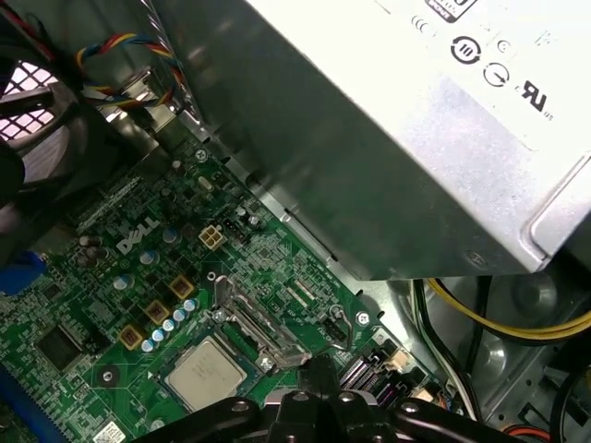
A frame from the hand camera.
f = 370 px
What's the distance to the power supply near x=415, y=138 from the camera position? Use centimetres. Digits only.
7.4

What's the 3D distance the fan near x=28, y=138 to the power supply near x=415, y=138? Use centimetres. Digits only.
13.4

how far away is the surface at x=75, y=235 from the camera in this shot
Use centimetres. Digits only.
20.2

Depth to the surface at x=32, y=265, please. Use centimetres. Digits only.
19.3

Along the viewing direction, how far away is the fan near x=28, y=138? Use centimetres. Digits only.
13.1

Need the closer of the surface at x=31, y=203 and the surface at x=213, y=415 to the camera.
surface at x=213, y=415

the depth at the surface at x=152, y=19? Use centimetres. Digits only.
13.5

